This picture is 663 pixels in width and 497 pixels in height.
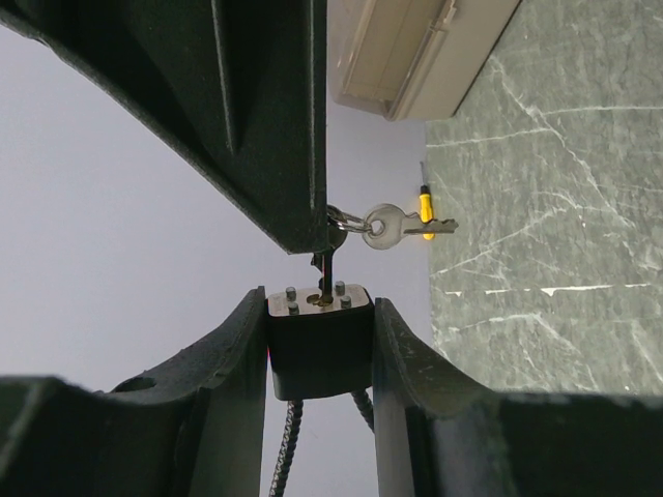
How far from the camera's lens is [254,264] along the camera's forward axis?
0.722m

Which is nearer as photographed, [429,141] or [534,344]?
[534,344]

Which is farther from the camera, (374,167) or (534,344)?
(374,167)

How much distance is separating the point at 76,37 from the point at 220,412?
0.093 m

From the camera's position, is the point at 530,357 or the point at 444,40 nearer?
the point at 530,357

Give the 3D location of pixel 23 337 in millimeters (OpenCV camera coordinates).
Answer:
(-422, 122, 622)

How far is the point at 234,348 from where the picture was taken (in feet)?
0.311

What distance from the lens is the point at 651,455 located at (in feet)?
0.099

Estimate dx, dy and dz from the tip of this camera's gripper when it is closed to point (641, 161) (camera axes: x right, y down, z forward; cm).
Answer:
(30.3, -10.4, 27.2)

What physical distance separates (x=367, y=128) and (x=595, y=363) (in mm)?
532

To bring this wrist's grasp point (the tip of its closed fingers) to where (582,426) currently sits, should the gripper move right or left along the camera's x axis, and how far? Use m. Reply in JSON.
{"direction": "right", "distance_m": 0.019}

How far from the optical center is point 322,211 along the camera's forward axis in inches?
4.98

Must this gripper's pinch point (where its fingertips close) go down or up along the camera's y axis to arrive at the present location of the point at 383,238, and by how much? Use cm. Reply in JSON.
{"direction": "up", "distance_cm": 2.2}

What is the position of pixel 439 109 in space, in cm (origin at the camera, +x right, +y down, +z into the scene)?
(17.6, -22.6, 72.1)

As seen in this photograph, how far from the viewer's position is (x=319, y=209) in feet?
0.412

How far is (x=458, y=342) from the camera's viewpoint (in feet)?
2.329

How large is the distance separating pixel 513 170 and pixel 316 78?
0.556 m

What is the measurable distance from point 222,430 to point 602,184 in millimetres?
513

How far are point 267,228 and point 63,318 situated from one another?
0.633m

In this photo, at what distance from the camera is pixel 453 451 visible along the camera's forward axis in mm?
38

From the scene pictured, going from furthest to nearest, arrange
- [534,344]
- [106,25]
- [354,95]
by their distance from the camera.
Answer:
[354,95]
[534,344]
[106,25]

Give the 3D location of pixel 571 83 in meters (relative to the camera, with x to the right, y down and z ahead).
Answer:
(0.279, -0.192, 0.508)

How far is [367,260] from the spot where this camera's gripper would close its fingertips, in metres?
0.635

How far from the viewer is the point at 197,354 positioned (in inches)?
3.61

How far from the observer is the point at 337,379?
0.136 metres

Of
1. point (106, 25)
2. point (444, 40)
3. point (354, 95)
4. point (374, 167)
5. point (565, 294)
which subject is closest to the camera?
point (106, 25)

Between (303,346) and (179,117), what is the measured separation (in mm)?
71
